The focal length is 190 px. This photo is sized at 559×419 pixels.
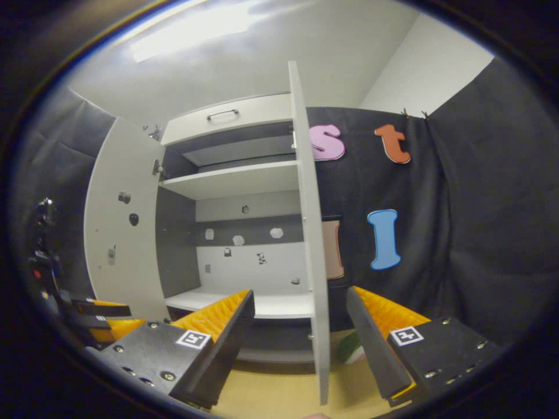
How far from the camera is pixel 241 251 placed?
0.720m

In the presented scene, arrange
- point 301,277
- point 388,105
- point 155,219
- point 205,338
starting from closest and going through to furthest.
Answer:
point 205,338 < point 155,219 < point 301,277 < point 388,105

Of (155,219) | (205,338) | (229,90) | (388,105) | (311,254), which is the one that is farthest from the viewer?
(229,90)

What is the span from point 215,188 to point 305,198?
1.705ft

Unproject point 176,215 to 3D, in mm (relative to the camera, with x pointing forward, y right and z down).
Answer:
(625, -386, 23)

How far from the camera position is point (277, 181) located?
2.038ft

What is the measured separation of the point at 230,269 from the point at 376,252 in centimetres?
64.2

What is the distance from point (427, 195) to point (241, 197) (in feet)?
2.967

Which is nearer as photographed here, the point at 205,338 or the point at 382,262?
the point at 205,338

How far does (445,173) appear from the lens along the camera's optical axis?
0.729 m

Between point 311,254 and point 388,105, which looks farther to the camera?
point 388,105

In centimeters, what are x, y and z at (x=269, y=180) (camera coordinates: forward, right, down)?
(60.4, -3.2, -10.7)

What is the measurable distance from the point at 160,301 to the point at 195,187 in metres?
0.449

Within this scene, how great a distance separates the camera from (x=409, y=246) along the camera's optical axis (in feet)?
2.374

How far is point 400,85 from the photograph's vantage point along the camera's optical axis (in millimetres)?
1051

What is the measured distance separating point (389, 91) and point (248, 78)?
1427 millimetres

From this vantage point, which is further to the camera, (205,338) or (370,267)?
(370,267)

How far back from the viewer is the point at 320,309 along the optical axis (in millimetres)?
162

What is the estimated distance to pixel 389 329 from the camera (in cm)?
7.0

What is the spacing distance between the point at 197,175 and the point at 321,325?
0.528 m

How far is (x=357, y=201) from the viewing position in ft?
2.538

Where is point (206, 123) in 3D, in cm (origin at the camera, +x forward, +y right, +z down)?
(53.7, -25.4, -32.7)

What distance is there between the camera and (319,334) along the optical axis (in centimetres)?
15.4
